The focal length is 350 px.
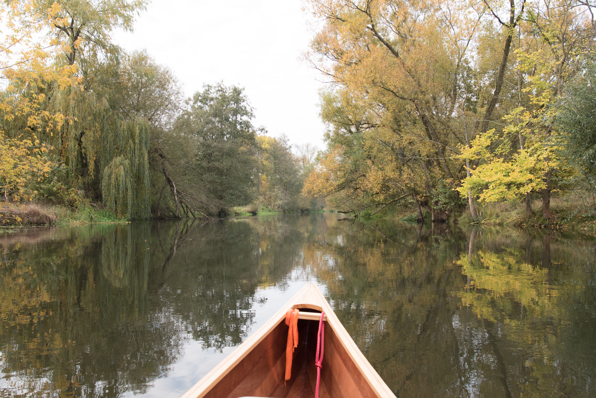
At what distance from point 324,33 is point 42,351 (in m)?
18.1

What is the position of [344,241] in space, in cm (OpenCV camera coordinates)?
(160, 146, 1180)

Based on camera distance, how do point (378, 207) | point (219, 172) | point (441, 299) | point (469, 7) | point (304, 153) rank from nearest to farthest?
point (441, 299)
point (469, 7)
point (378, 207)
point (219, 172)
point (304, 153)

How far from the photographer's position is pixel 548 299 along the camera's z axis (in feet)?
14.8

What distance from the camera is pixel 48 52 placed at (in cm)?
1005

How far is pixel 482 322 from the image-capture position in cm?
376

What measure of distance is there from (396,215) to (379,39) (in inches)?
533

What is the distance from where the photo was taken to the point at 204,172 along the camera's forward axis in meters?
30.7

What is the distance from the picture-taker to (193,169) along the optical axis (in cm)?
2916

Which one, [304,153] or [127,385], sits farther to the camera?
[304,153]

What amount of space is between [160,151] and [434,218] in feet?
56.0

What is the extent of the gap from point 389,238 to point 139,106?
1656 centimetres

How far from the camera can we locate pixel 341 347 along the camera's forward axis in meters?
2.21

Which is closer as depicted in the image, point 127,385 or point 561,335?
point 127,385

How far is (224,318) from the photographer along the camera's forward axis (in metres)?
3.85

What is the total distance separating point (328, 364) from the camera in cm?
237

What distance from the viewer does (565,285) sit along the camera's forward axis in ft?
17.2

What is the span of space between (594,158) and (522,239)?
125 inches

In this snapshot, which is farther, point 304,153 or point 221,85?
point 304,153

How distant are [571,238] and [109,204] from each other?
727 inches

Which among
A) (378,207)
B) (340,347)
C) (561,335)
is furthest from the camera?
(378,207)

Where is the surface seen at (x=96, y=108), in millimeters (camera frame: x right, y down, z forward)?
(-9242, -4130, 15922)

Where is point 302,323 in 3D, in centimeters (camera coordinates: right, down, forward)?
(4, 98, 272)
